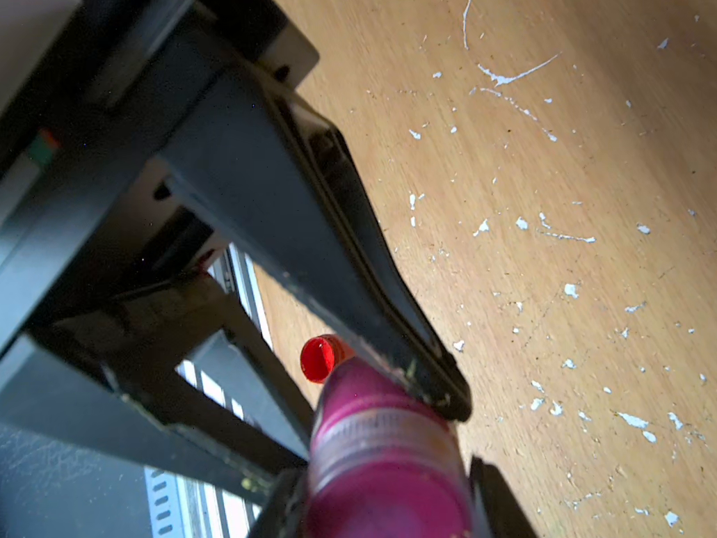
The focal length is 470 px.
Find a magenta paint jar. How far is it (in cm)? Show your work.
Location: (389, 497)
Opposite edges: (309, 475), (467, 483)
Apparent size = sqrt((467 - 309)**2 + (483 - 475)**2) = 158 px
True size ~ 2.8 cm
Distance from the camera = focal length * true size / apparent size = 470 * 2.8 / 158 = 8.3 cm
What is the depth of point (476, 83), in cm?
33.6
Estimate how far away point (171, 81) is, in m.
0.078
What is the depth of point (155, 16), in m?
0.081
